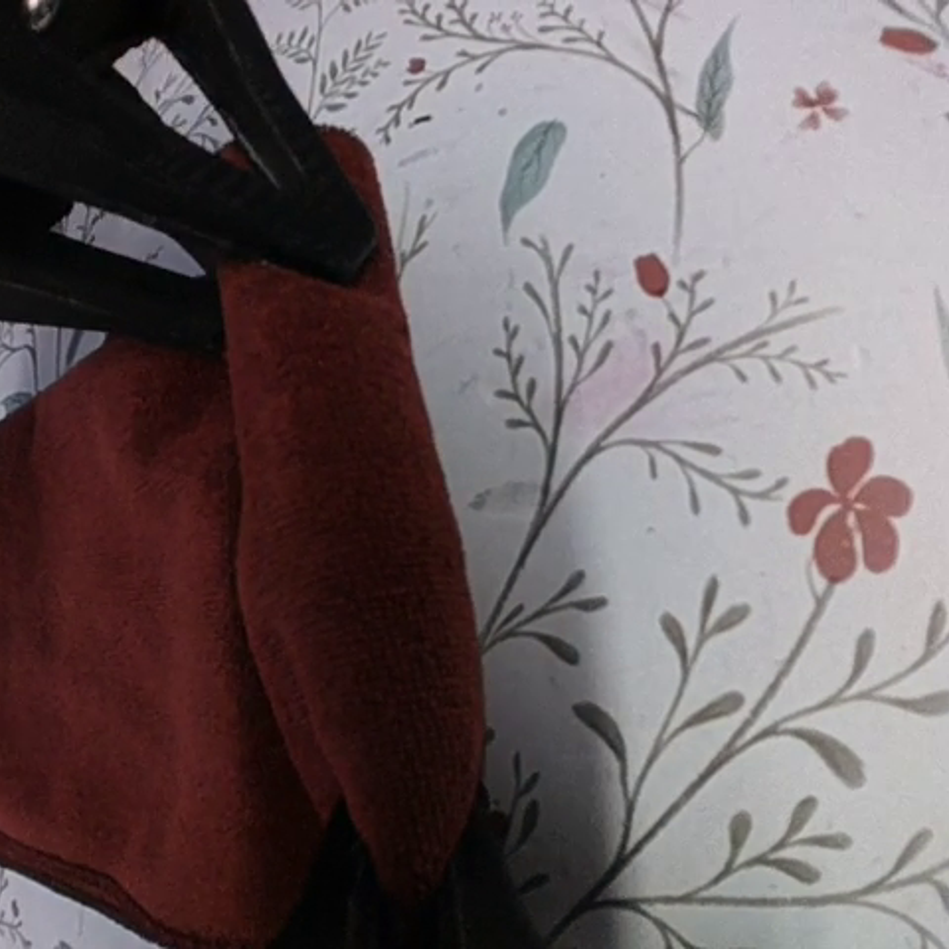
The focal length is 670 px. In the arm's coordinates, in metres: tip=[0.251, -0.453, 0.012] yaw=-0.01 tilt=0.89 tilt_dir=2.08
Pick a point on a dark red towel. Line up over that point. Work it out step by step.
Dark red towel: at (176, 611)
Where the gripper would land: (432, 797)
Gap right in the image ≈ -0.044 m
Gap up in the image ≈ 0.031 m
Image right, in the arm's axes = (cos(yaw), sin(yaw)) = (cos(-0.01), sin(-0.01)) = (1.000, -0.010)
Image up, in the arm's axes = (-sin(yaw), cos(yaw)) = (0.010, 1.000)
Move = gap right × image right + gap up × image up = -0.044 × (1.000, -0.010) + 0.031 × (0.010, 1.000) = (-0.044, 0.031) m
Target = tip + move = (0.251, -0.453) + (-0.044, 0.031) = (0.207, -0.422) m
Distance to move = √((-0.044)² + 0.031²) = 0.054 m
Lined up already (within 0.02 m)? 0.054 ≥ 0.02, so no
